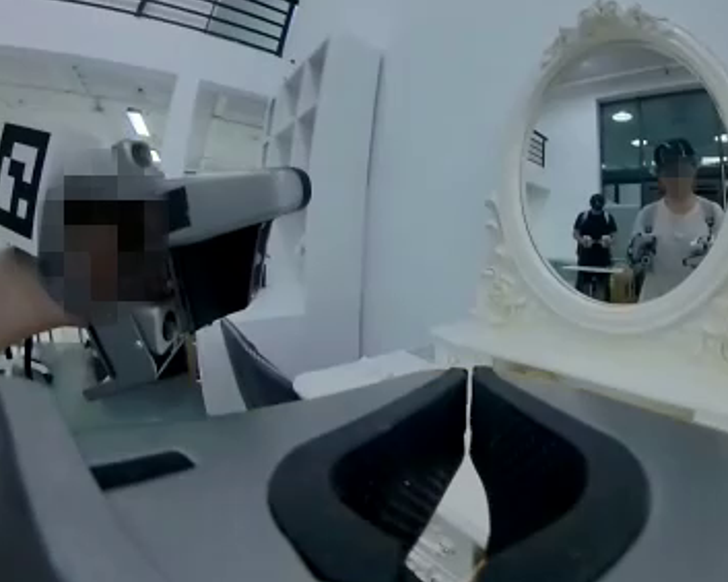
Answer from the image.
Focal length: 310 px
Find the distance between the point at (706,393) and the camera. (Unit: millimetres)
279 mm.
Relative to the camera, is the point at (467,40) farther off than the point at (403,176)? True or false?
False.
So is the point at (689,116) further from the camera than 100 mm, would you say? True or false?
True.
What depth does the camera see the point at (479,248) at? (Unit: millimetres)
753 mm.
